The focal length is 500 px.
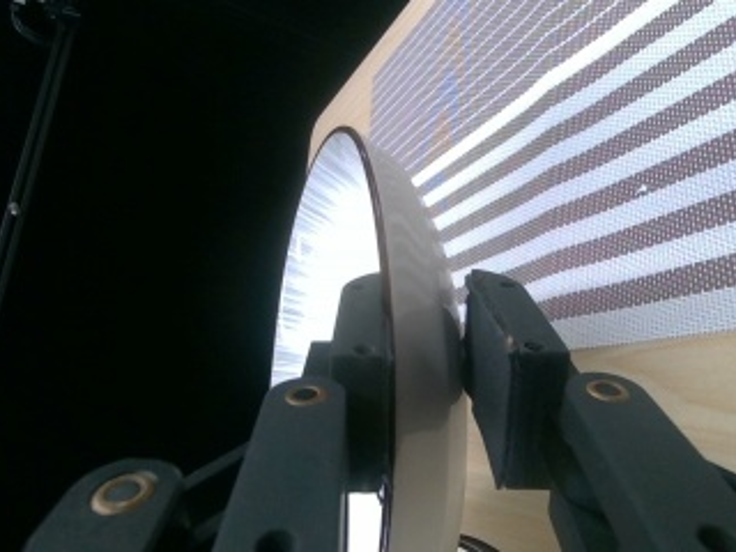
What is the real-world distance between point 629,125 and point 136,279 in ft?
3.884

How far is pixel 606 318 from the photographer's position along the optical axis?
21.2 cm

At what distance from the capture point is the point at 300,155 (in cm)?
141.3

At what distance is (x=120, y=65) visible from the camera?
1.246m

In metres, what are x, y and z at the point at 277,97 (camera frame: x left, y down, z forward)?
(0.253, -0.498, 1.402)

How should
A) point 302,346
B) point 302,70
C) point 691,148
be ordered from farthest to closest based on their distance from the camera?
point 302,70 > point 302,346 > point 691,148

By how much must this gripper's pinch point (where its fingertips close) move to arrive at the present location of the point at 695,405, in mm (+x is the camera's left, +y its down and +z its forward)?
(-105, 40, 62)

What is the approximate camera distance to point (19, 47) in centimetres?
116.9

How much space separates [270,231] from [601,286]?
1202 mm

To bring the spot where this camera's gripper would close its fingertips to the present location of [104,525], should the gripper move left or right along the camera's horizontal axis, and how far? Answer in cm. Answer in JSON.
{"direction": "left", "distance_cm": 3.9}

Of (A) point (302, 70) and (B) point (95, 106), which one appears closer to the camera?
(B) point (95, 106)

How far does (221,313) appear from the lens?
1.271 meters

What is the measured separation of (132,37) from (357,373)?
1.457 m

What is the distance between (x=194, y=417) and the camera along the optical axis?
1.205 metres

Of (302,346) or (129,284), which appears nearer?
(302,346)

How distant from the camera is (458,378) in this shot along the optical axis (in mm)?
95

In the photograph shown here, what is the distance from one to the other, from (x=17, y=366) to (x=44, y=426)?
5.44 inches

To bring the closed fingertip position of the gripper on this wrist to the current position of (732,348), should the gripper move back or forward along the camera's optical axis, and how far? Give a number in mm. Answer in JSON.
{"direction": "forward", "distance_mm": 54}

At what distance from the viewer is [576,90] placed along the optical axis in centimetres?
25.0

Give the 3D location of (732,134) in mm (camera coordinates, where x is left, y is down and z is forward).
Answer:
(-133, -52, 177)

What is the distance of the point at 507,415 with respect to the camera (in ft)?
0.249

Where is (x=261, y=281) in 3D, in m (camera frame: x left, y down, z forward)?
(0.280, 0.015, 1.327)

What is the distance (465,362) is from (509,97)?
244mm

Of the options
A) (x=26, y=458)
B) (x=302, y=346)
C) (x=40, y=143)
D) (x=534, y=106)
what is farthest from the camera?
(x=40, y=143)

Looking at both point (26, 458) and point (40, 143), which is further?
point (40, 143)

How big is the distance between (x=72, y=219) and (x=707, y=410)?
1.277 meters

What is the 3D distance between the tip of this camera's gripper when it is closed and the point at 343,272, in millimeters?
101
